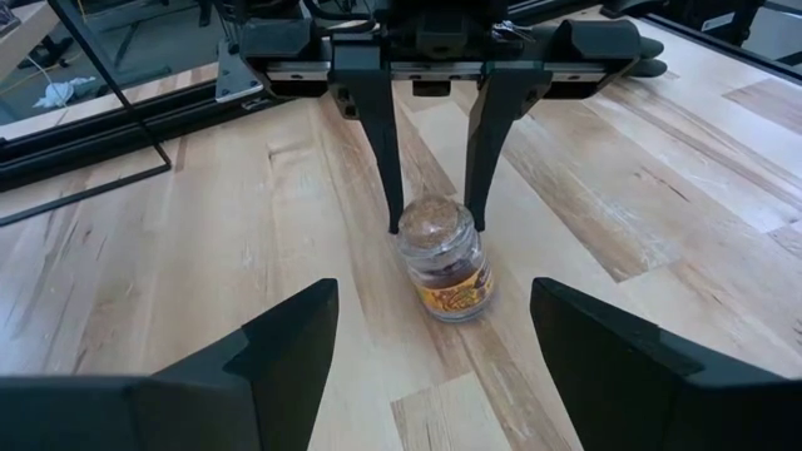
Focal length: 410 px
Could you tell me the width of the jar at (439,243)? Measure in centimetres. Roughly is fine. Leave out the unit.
4

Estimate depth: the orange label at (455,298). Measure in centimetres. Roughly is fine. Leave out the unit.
20

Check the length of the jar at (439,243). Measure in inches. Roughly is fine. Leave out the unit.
3

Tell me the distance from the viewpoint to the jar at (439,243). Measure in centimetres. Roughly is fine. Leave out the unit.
19

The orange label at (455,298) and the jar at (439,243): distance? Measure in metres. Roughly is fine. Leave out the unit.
0.03

